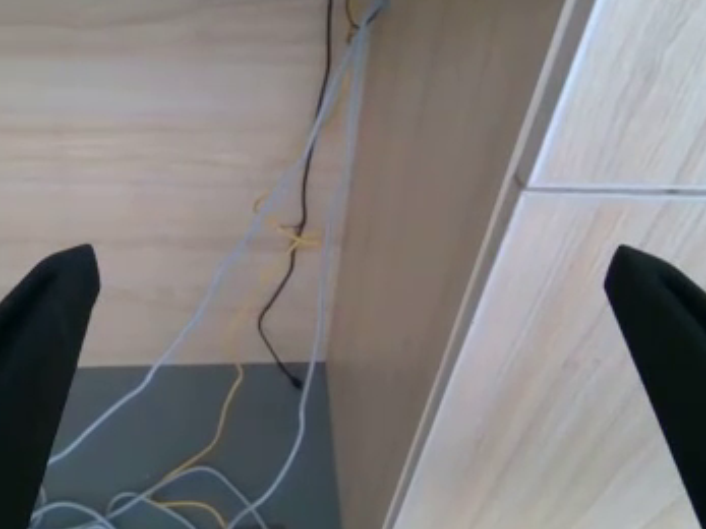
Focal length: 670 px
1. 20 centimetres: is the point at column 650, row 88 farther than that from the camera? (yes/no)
Yes.
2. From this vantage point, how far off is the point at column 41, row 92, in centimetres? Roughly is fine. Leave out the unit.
88
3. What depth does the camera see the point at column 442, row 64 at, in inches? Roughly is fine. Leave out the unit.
23
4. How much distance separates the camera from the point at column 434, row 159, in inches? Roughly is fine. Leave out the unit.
23
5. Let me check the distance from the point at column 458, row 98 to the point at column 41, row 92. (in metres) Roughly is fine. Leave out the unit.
0.60
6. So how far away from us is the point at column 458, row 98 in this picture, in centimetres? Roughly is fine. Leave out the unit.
53
